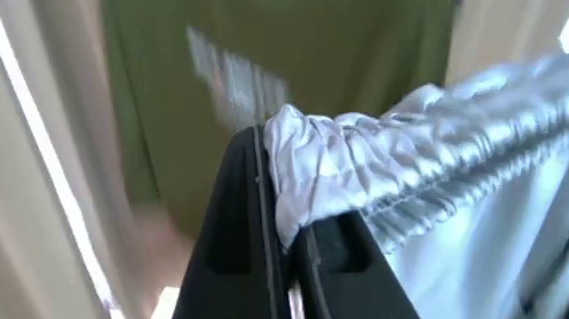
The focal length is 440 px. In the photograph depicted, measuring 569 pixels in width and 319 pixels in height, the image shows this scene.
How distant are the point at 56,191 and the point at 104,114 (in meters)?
0.133

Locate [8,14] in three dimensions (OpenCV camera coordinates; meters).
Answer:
(-0.294, -0.156, 0.433)

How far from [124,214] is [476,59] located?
0.791 metres

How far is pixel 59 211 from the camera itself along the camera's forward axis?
24.46 inches

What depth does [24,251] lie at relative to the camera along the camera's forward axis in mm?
672

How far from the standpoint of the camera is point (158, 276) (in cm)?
91.6

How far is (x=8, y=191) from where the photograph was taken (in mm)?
583

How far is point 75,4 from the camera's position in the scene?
50.7cm

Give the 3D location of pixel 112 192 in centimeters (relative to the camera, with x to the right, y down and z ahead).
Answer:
(-27.7, 5.3, 67.4)

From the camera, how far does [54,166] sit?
0.569 meters

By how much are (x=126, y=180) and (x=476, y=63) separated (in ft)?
2.536

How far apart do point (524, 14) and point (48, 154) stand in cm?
97.9

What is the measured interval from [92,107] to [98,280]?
1.135 feet

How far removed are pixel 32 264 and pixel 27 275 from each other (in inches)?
1.60

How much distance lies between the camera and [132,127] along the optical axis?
60.8cm

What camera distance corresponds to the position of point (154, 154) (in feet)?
2.022

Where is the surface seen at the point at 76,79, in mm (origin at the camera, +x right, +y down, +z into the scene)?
(-269, -104, 536)

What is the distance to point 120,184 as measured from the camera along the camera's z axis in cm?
68.7
